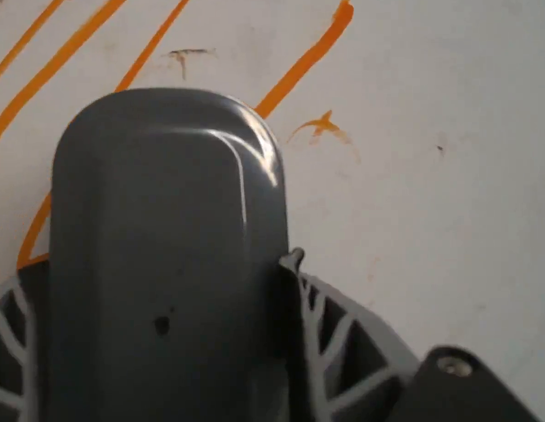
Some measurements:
Judge whether the spot at pixel [344, 111] lies more than 20 cm away from the camera. Answer yes or no.
Answer: No.
From the camera, how far is the small orange fleck at [318, 125] (cm)? Roughly is fine. Leave out the unit.
Answer: 14
ok so the spot at pixel [233, 161] and the spot at pixel [352, 249], which one is further away from the camera in this shot
Answer: spot at pixel [352, 249]
Give me the depth of the spot at pixel [217, 10]. Use cm. Roughly is fine. Leave out the unit.
Answer: 14
Now find how far the small orange fleck at [318, 125] is from the spot at pixel [233, 161]. Use cm. Roughly is fine. Leave out the unit.
Answer: 4
Estimate the distance between the camera and the spot at pixel [353, 250]. Use cm. Roughly is fine. Leave out the unit.
Answer: 14
For this image, determine the depth of the spot at pixel [389, 109]. Use cm. Roughly is fine. Leave out the unit.
Answer: 14
